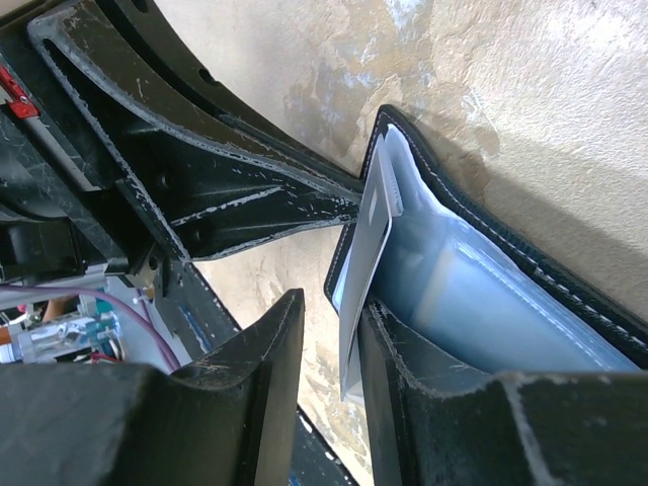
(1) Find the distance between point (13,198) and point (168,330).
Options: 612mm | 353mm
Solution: 353mm
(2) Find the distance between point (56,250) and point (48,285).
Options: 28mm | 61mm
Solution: 61mm
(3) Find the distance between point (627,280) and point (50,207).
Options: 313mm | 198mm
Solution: 198mm
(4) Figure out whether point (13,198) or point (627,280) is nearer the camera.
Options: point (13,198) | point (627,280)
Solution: point (627,280)
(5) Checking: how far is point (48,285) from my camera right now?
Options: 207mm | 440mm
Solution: 440mm
